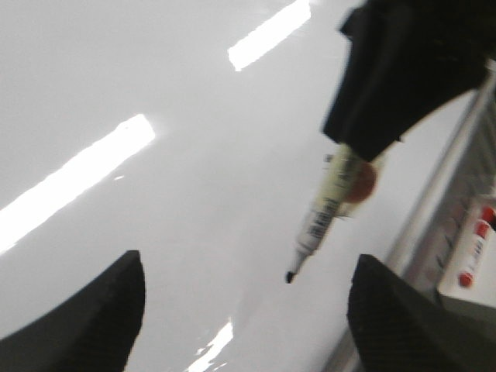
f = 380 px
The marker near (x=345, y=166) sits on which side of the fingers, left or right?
right
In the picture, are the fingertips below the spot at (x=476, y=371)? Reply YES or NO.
NO
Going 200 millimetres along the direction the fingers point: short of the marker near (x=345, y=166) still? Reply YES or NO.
NO
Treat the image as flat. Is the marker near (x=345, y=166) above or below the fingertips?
above
